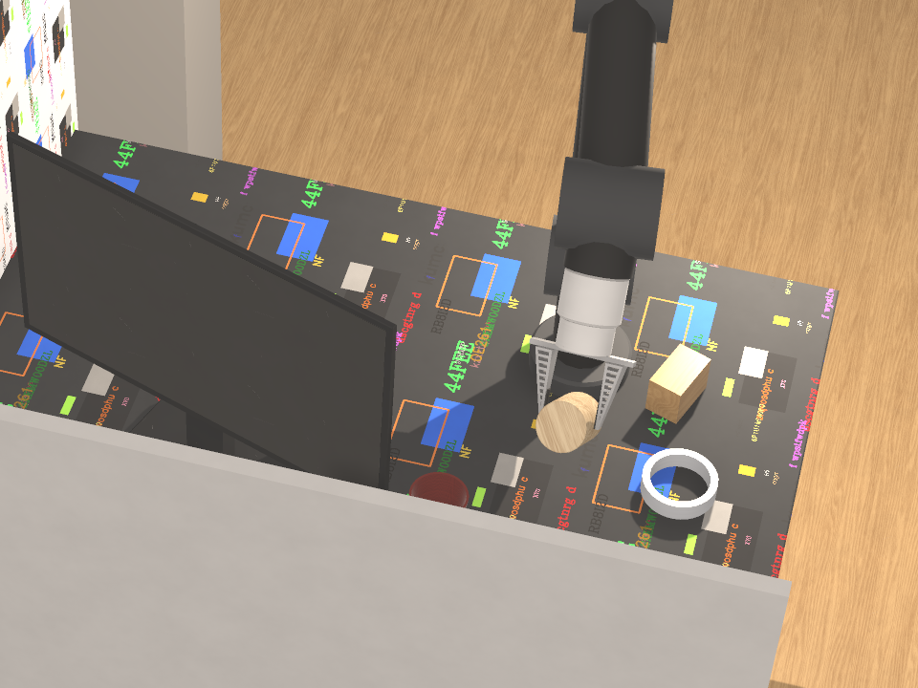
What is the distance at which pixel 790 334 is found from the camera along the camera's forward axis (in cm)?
366.1

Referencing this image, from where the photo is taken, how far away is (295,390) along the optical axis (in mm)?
3217

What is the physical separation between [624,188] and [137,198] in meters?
0.572

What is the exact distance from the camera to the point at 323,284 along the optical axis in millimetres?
3679

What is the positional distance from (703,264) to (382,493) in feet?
3.593

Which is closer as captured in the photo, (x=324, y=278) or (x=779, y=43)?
(x=324, y=278)

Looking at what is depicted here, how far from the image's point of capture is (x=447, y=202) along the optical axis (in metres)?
4.731

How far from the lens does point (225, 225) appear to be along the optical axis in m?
3.743

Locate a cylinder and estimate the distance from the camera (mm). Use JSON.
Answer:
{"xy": [567, 422], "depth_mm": 3034}

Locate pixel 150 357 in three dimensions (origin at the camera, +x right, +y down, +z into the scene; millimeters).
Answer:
(-371, 17, 3344)

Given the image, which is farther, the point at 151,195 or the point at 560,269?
the point at 151,195

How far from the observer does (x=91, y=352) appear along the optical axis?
340.9 centimetres

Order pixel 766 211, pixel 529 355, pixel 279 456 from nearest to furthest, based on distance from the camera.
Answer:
pixel 279 456 → pixel 529 355 → pixel 766 211

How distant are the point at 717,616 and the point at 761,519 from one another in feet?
2.350

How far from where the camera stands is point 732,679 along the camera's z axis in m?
2.811

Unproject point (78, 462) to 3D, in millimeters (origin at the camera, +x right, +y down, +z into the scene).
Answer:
(-385, 120, 2813)

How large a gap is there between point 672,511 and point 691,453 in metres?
0.091

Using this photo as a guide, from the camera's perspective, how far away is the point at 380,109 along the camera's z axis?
487.7 centimetres
